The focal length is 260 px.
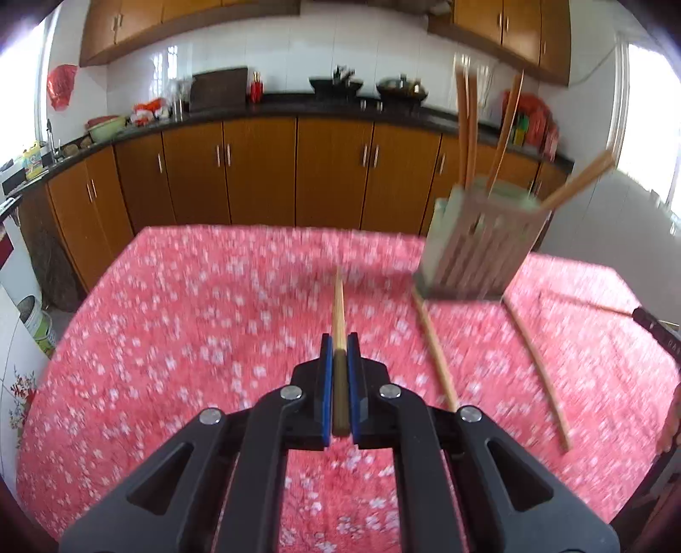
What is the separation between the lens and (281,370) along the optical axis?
0.733 ft

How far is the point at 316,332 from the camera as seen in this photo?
26.3cm

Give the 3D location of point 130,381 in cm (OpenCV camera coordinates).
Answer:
(-20.4, 10.1, 17.9)

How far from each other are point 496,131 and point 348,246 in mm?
2155

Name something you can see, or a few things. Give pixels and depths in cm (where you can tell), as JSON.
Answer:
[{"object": "wooden chopstick", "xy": [339, 302]}, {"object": "red floral tablecloth", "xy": [192, 323], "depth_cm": 24.8}, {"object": "slatted chopstick holder", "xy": [477, 251], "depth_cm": 26.5}]

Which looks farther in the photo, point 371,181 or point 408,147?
point 371,181

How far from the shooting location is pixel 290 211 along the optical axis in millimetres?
1449

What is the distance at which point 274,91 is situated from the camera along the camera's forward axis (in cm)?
142.3

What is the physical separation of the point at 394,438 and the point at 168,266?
36.6 centimetres

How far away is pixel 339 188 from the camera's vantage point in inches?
54.41

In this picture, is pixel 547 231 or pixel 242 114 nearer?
pixel 242 114

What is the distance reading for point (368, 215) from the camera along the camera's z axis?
150.6 cm

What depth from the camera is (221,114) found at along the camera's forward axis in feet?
3.441

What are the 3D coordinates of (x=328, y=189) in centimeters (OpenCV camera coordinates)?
(-6.2, -48.3, 138.1)

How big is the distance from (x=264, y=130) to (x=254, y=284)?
1.147 metres

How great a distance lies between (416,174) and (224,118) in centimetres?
108.2

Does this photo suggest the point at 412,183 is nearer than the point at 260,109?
No

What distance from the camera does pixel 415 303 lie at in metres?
0.309
